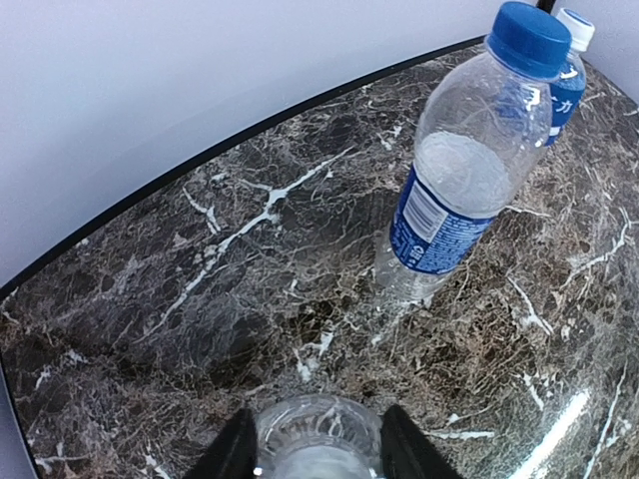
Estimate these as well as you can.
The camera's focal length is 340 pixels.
the spot at pixel (438, 212) depth (from camera):
16.5 cm.
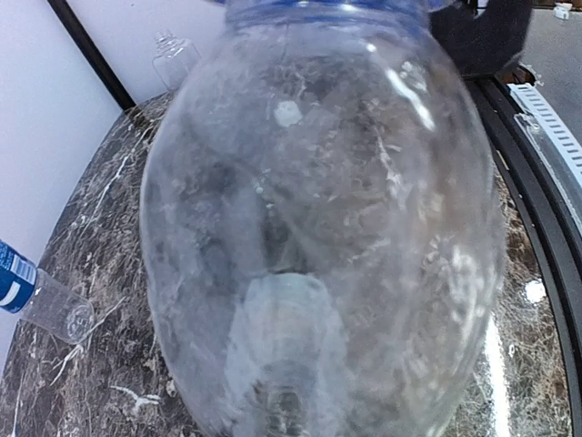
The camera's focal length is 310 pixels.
the spot at pixel (45, 304) depth (from camera):
26.1 cm.
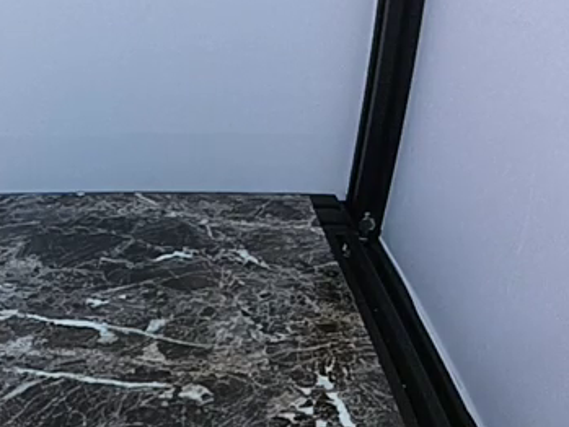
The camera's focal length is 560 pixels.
the spot at pixel (564, 385) depth (from camera):
25.2 cm.
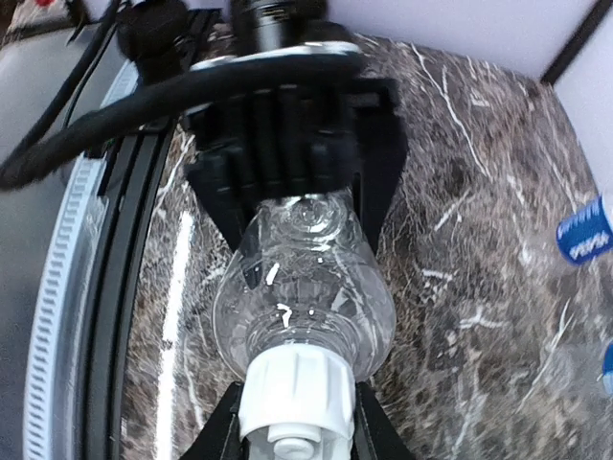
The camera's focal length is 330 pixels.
the unlabelled bottle at (304, 287) depth (from camera):
12.2 cm.
